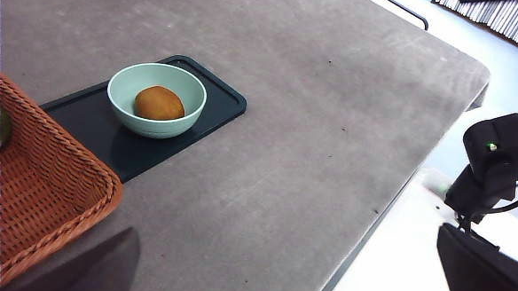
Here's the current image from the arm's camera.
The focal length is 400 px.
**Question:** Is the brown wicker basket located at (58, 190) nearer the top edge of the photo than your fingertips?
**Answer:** Yes.

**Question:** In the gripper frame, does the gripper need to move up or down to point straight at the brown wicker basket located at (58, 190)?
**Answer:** The gripper should go down.

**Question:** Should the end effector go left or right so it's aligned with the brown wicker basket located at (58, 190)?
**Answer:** Confirmed: left.

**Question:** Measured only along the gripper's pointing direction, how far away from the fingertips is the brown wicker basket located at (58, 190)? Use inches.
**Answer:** About 11.3 in along the axis.

